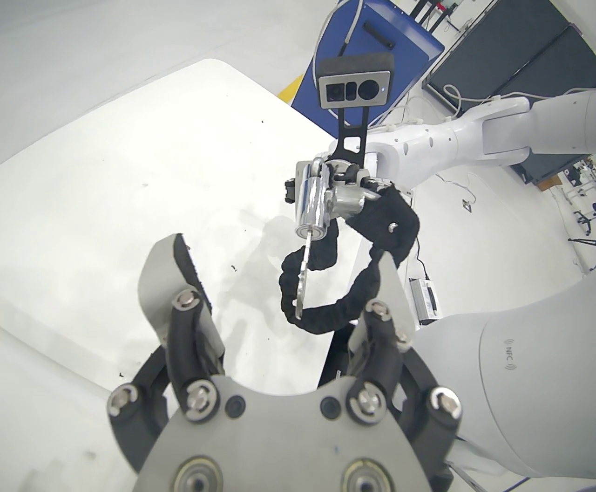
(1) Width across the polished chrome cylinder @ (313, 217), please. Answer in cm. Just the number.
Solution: 1.7
